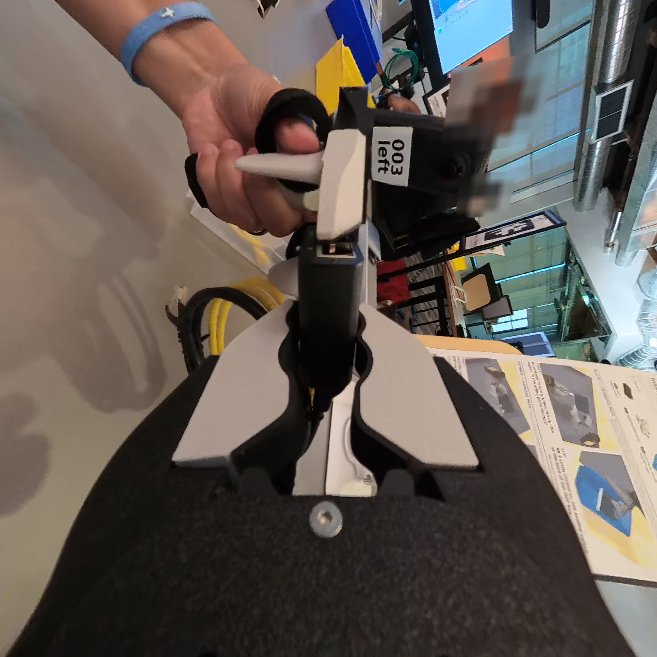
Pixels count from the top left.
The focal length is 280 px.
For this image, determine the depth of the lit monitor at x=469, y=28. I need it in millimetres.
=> The camera is 2706 mm from the lit monitor at x=469, y=28.
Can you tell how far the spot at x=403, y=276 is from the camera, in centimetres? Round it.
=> Approximately 281 cm.
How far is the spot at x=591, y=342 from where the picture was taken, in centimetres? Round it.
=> That's 480 cm.
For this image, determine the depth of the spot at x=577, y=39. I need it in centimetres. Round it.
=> The spot at x=577, y=39 sits about 362 cm away.
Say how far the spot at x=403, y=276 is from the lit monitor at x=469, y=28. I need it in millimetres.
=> The distance is about 2497 mm.
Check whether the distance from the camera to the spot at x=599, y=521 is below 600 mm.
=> Yes.
